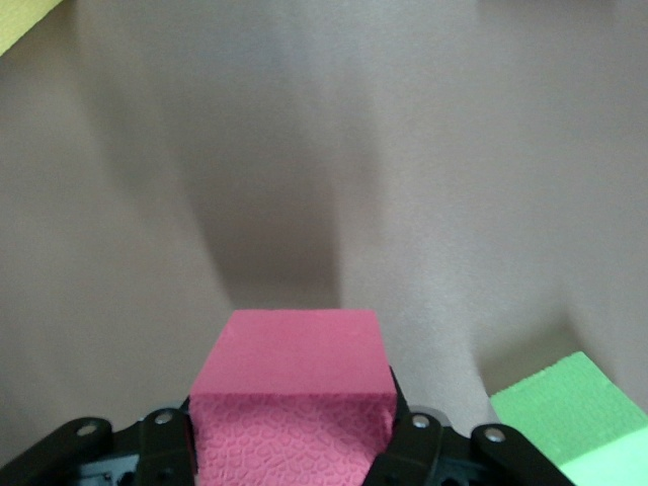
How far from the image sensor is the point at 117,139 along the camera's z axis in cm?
21.1

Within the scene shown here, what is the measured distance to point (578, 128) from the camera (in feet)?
0.637

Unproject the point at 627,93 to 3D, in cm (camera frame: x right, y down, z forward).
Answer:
(14.5, -7.4, 18.9)

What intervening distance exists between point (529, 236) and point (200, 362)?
20.8cm

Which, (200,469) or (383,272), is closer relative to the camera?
(200,469)

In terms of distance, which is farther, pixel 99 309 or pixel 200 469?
pixel 99 309

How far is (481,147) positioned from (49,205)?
242 mm

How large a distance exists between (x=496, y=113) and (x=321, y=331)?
5.49 inches

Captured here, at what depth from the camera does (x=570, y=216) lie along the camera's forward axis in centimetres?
20.6

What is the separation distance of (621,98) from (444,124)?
0.084 m

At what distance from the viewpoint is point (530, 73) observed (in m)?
0.189

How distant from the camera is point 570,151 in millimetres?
197

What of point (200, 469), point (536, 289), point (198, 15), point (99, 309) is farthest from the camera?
point (99, 309)

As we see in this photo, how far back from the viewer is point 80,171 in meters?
0.218

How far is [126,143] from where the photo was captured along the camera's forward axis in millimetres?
211

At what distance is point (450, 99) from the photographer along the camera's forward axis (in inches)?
7.66

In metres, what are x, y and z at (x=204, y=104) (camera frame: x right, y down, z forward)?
(-0.064, -0.074, 0.203)
